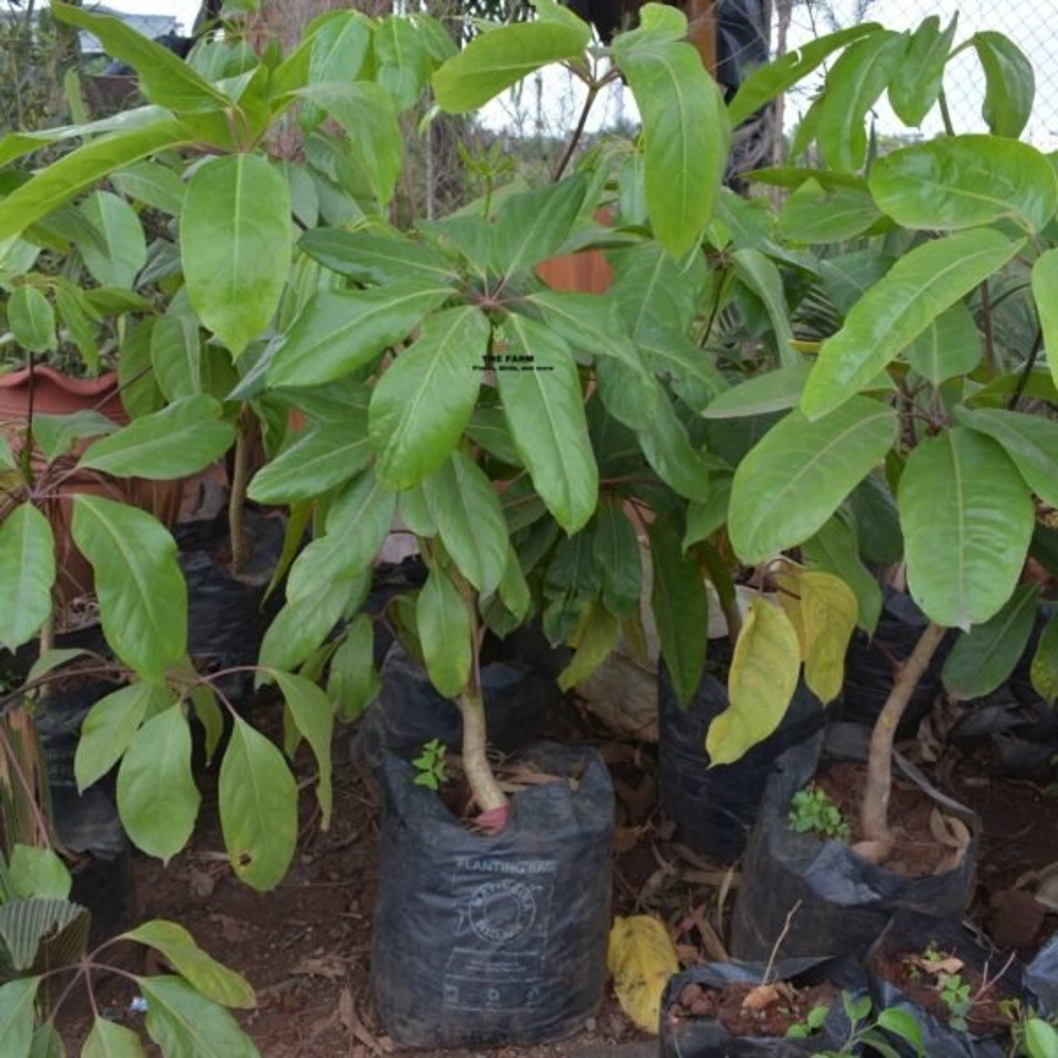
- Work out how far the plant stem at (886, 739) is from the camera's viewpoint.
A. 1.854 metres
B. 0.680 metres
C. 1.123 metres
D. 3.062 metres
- A. 1.854 metres
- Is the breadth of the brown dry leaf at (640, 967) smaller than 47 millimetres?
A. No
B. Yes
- A. No
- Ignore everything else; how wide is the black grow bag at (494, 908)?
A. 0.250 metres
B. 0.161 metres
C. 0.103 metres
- A. 0.250 metres
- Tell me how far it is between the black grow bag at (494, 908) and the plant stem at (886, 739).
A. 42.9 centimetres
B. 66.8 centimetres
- A. 42.9 centimetres
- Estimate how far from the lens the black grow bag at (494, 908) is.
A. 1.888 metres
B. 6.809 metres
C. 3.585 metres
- A. 1.888 metres
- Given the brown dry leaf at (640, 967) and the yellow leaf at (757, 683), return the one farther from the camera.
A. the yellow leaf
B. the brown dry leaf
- B. the brown dry leaf
